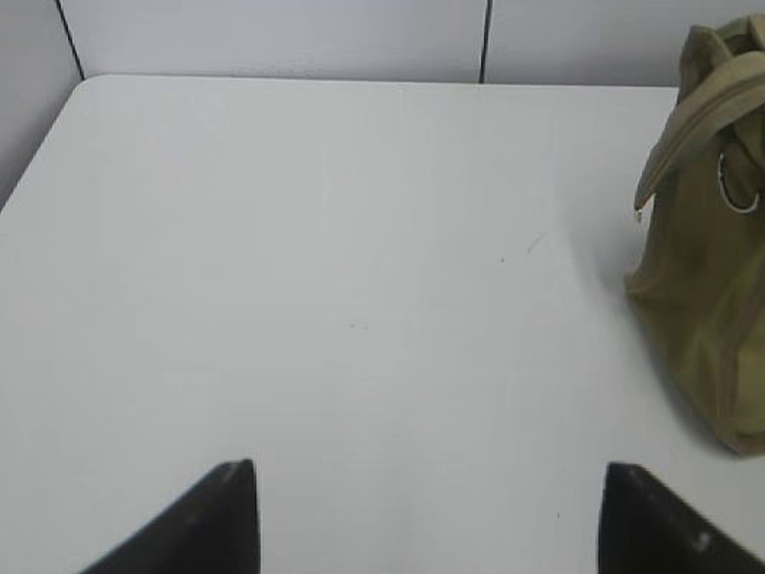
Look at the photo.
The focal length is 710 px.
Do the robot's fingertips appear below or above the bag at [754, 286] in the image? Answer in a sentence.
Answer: In the image, the robot's fingertips are below the bag at [754, 286].
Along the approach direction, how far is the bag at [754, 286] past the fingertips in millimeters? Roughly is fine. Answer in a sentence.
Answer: The bag at [754, 286] is 240 mm ahead.
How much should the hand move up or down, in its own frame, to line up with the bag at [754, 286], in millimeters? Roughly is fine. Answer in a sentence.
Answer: Shift 38 mm down.
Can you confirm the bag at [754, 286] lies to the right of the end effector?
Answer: yes
